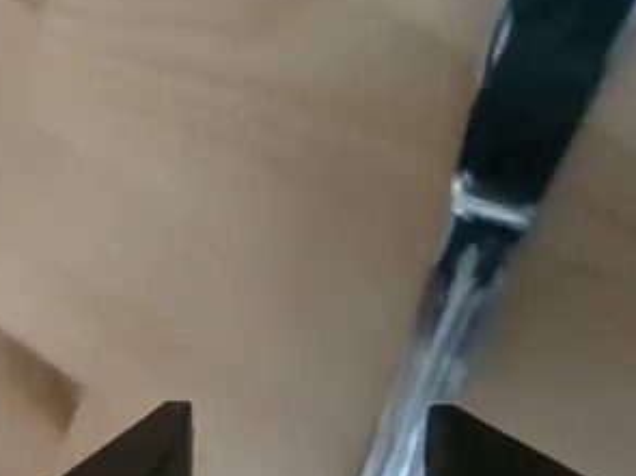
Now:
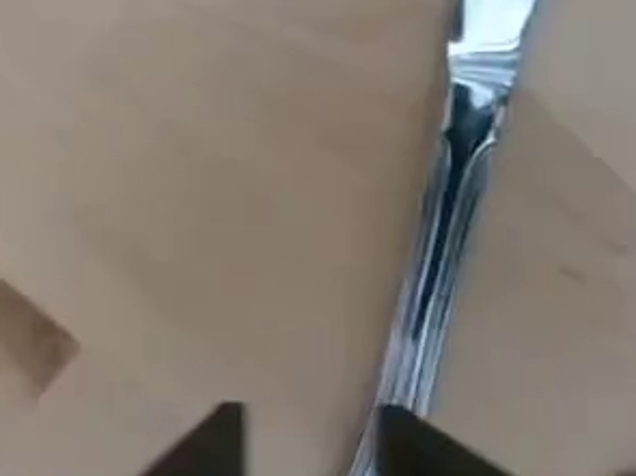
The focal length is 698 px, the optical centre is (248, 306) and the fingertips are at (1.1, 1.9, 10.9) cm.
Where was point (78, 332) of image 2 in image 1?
[84, 377]
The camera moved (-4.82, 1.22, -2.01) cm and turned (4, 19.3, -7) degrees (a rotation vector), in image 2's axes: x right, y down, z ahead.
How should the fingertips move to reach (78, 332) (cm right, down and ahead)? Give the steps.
Match in image 1: (84, 377)
Lens distortion: small
Without the rotation = (84, 377) rotated by (-4, -19.3, 7) degrees = (-212, 402)
Disparity in x = -212 − 78 = -290 px
Pixels from centre = -212 − 248 = -460 px
Depth = (focal length × move right − pixels from centre × move ahead) ÷ disparity = (698 × (-4.82) − (-460) × (-2.01)) ÷ (-290) = (-3364.36 − 924.6) ÷ (-290) = -4288.96 ÷ (-290) = 14.8 cm
Right of the camera = (x − centre x) × depth ÷ focal length = (78 − 248) × 14.8 ÷ 698 = -3.6 cm
Down from the camera = (y − centre y) × depth ÷ focal length = (332 − 306) × 14.8 ÷ 698 = 0.6 cm
Offset = (right, down, depth) − fingertips = (-3.6, 0.6, 14.8) − (1.1, 1.9, 10.9) = (-4.7, -1.3, 3.9) cm
Between the fingers? no
